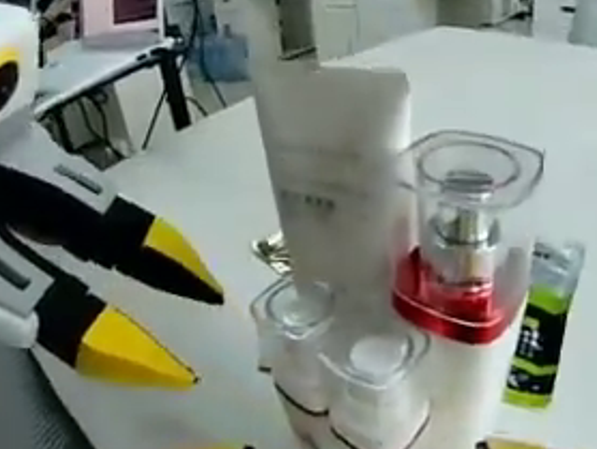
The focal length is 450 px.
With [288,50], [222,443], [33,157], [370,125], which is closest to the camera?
[370,125]

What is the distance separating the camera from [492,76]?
2.254 feet

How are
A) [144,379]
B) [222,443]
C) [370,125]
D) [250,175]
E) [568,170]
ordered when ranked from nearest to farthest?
[370,125] → [144,379] → [222,443] → [568,170] → [250,175]

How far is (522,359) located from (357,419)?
15.7 centimetres

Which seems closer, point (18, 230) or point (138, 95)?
point (18, 230)

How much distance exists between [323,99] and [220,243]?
0.923ft

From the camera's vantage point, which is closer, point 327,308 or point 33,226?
point 327,308

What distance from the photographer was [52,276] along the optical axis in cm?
15.5

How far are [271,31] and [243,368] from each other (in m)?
3.871

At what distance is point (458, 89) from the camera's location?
64.5 centimetres

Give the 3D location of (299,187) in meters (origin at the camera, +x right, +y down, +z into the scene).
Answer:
(0.000, -0.012, 0.151)

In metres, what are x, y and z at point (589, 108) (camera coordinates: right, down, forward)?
(0.411, -0.175, 0.538)

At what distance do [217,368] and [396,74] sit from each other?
22.5 cm

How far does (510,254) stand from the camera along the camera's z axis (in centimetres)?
11.7

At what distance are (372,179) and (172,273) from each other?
0.356ft

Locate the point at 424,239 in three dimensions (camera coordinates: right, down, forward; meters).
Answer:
(0.035, 0.004, 0.123)

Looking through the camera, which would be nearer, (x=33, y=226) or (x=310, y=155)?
(x=310, y=155)

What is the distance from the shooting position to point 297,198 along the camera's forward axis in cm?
15.3

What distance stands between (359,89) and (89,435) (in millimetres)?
260

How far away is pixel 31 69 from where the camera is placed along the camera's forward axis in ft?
0.497

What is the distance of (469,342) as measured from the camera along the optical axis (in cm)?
11.8

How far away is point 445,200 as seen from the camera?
0.358ft

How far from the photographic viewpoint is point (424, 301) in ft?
0.414
